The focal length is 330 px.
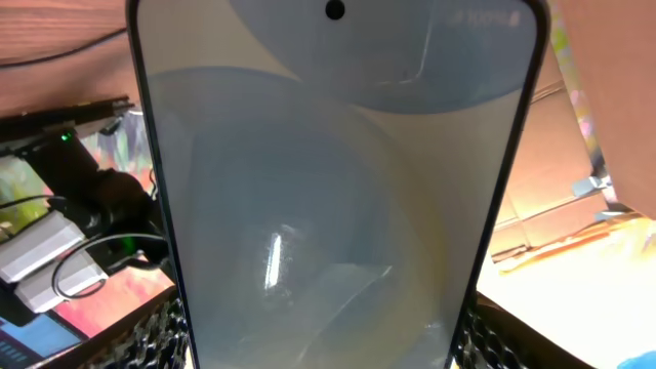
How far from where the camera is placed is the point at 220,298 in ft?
0.279

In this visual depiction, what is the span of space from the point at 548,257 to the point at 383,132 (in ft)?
3.758

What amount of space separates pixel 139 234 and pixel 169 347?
415 millimetres

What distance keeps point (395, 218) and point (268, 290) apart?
0.037 metres

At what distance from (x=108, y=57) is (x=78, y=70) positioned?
0.109ft

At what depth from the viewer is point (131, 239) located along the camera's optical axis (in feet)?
1.424

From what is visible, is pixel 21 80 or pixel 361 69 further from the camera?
pixel 21 80

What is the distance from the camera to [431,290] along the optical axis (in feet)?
0.269

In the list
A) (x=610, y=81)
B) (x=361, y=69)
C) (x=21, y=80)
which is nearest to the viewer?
(x=361, y=69)

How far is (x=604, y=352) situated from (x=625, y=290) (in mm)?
261

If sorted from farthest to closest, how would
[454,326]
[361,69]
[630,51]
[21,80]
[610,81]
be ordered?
[610,81] → [630,51] → [21,80] → [454,326] → [361,69]

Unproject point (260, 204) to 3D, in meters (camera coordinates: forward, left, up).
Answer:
(0.075, 0.015, -0.004)

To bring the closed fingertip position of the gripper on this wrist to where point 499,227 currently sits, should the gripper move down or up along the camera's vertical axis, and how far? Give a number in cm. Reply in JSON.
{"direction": "down", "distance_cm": 8.9}

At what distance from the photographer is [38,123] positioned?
0.398 meters

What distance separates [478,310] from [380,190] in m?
0.040

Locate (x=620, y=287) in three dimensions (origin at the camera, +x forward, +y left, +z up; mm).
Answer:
(991, -878, -308)

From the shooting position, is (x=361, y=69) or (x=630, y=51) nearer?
(x=361, y=69)

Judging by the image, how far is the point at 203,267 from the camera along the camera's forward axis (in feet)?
0.269

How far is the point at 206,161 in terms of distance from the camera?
7.2cm

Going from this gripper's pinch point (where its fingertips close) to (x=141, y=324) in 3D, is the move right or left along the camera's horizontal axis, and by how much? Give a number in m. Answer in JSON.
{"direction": "left", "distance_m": 0.038}

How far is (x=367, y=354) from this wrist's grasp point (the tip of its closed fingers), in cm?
1.8

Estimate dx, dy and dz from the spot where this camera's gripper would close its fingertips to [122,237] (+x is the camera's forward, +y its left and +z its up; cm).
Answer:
(33.6, 26.8, -3.4)

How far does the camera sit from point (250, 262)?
81 millimetres

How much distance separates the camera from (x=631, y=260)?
95.3 centimetres

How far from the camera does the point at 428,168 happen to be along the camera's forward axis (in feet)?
0.229

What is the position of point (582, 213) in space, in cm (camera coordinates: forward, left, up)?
(92.0, -70.9, -8.0)
